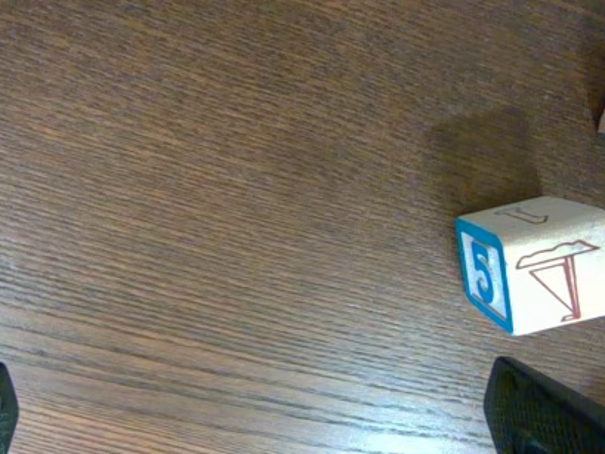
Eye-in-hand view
How does the arm need to move the fingertips, in the gripper frame, to reach the line drawing at <556, 258>?
3.3 in right; 0.2 in up; 1.6 in forward
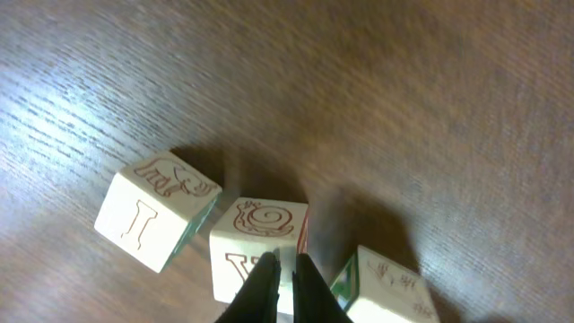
How does the arm need to move the fingertips, in the gripper frame, to reach the elephant block at <160, 200>?
1.7 in left; 0.7 in up; 0.5 in forward
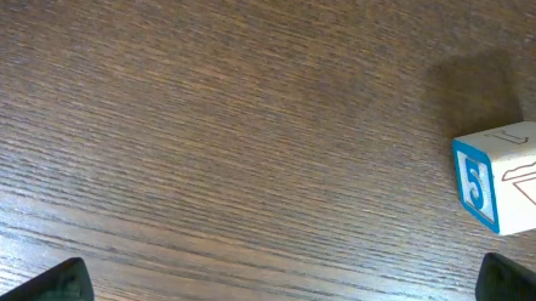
How does the arm need to move the fingertips, in the gripper frame, to reach the line drawing at <530, 172>?
3.2 in right; 0.2 in up; 1.6 in forward
